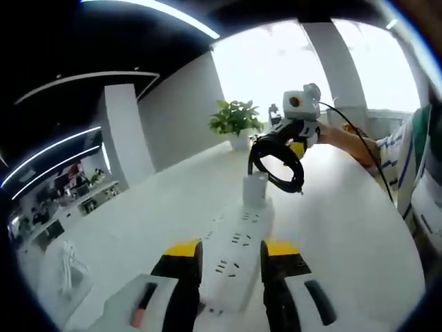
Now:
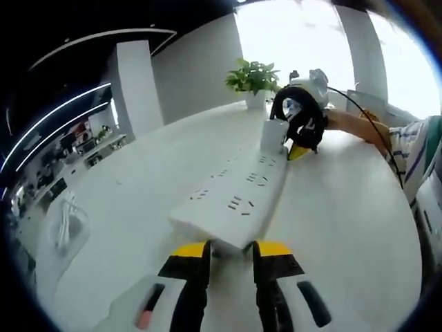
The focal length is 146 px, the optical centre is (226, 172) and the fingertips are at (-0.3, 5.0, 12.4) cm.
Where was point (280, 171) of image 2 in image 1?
[265, 224]
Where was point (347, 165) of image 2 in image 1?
[335, 195]
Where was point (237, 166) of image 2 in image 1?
[222, 226]
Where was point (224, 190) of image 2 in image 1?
[211, 254]
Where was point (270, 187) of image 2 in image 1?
[255, 244]
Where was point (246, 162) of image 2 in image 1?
[230, 222]
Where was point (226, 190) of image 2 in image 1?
[212, 254]
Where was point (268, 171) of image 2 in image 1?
[252, 228]
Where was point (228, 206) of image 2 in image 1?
[215, 270]
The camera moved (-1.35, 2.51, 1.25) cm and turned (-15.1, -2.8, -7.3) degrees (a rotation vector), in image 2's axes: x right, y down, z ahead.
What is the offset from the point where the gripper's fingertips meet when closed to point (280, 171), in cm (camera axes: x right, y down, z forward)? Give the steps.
Match in image 1: (265, 224)
Lens distortion: too large to triangulate
Depth by eye ≈ 19.8 cm
Right of the camera ≈ 7.7 cm
Down from the camera ≈ -0.1 cm
From the fingertips = (right, down, depth) - fingertips = (7.7, -0.1, 19.8) - (-0.3, 5.0, 12.4) = (8.0, -5.1, 7.4) cm
Would closing now pinch that exact spot? no
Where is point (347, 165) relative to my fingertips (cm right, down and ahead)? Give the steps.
Match in image 1: (335, 195)
Lens distortion: too large to triangulate
Depth by eye ≈ 20.4 cm
Right of the camera ≈ 22.6 cm
Down from the camera ≈ -1.3 cm
From the fingertips = (right, down, depth) - fingertips = (22.6, -1.3, 20.4) - (-0.3, 5.0, 12.4) = (22.9, -6.3, 8.0) cm
Would closing now pinch that exact spot? no
